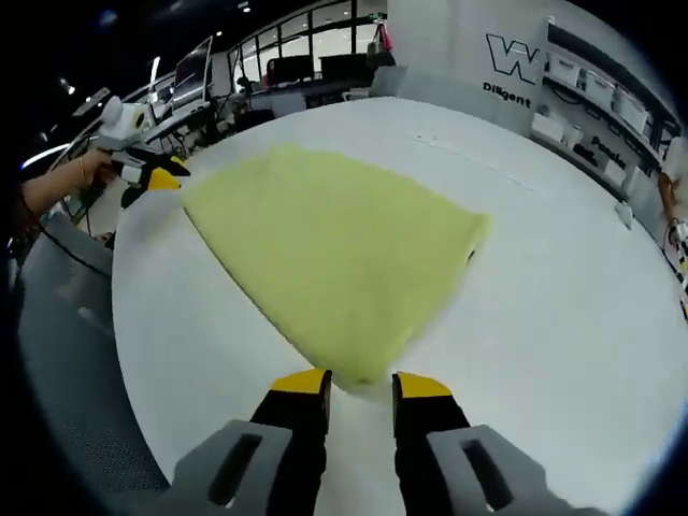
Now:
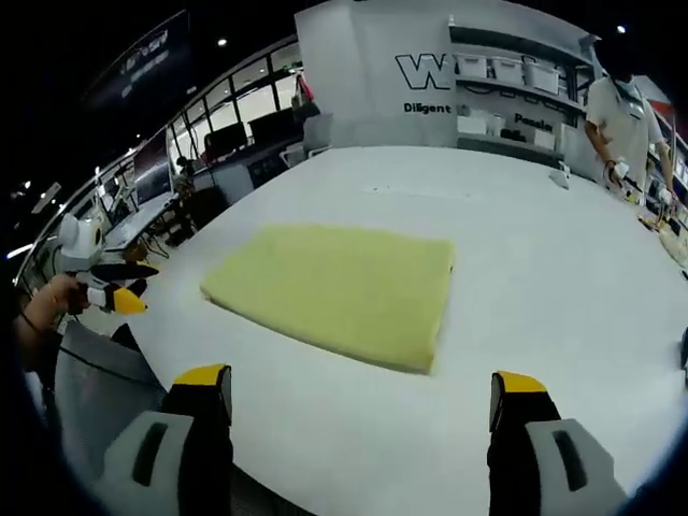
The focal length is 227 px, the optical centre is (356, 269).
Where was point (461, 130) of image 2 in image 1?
[535, 127]
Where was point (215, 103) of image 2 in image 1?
[290, 34]
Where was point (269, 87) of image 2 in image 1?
[348, 30]
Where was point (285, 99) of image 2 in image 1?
[362, 45]
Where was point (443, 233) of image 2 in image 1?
[481, 206]
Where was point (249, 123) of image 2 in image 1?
[320, 58]
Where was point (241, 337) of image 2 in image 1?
[190, 254]
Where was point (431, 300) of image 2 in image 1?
[428, 284]
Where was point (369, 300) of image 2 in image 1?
[342, 253]
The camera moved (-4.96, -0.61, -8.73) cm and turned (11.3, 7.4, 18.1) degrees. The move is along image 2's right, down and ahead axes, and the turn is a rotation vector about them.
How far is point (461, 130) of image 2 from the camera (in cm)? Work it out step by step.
Match in image 1: (535, 127)
Lens distortion: too large to triangulate
Depth ≈ 154.3 cm
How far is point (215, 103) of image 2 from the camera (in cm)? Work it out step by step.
Match in image 1: (290, 34)
Lens distortion: too large to triangulate
Depth ≈ 301.1 cm
